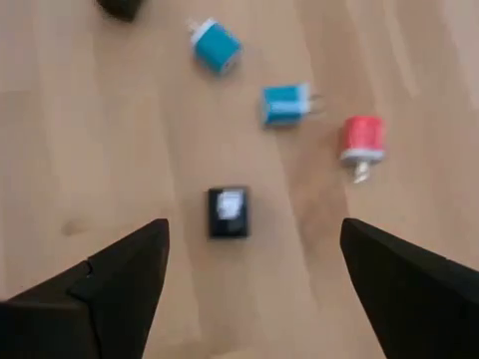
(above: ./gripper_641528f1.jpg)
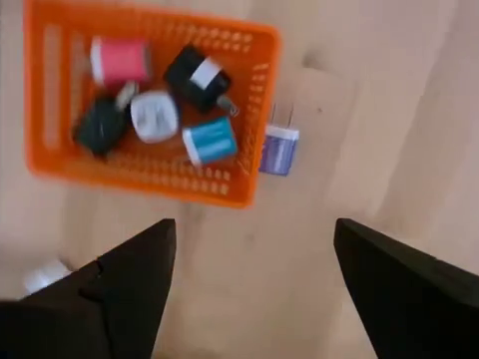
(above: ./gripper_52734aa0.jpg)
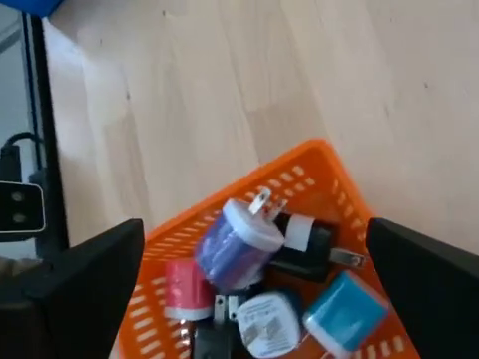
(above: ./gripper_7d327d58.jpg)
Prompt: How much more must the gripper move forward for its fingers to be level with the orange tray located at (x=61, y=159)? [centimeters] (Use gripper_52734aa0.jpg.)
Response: 12.0

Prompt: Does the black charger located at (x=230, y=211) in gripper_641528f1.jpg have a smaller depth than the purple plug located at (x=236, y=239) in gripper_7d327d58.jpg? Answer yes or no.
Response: no

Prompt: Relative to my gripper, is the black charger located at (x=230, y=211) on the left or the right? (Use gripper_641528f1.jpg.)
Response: left

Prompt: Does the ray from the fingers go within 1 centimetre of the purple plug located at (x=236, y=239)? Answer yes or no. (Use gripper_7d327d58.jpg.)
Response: no

